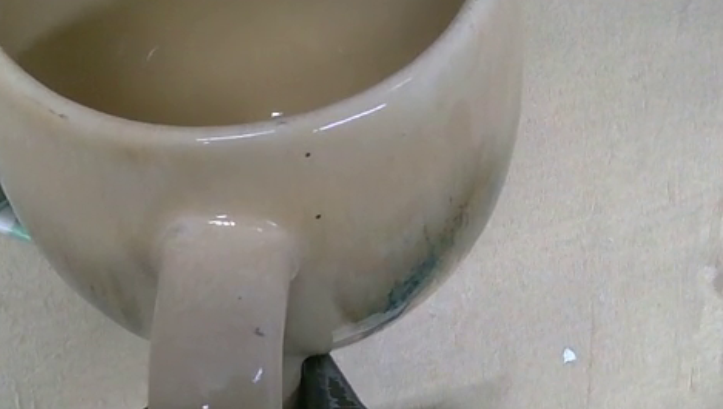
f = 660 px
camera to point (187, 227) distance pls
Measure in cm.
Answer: Maybe 10.0 centimetres.
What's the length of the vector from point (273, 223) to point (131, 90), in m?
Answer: Roughly 0.064 metres in a straight line.
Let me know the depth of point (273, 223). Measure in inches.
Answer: I'd estimate 4.0 inches.
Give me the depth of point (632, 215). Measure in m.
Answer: The depth is 0.256 metres.
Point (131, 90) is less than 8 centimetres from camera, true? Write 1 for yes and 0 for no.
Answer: 0
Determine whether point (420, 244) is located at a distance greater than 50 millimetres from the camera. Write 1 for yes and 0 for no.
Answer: 1
